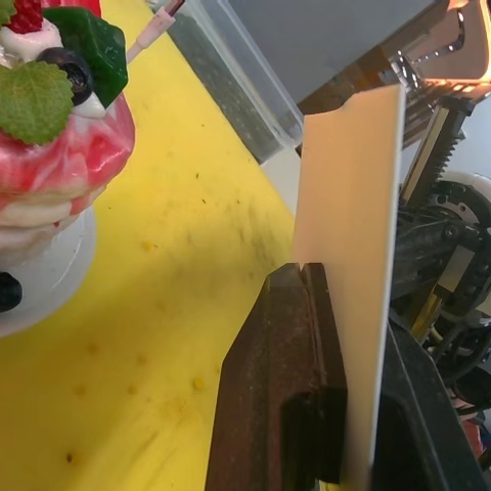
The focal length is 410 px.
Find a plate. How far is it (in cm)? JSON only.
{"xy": [51, 275], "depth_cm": 13.9}
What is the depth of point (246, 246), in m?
0.29
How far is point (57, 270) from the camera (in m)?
0.14
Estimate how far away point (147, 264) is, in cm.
19.7
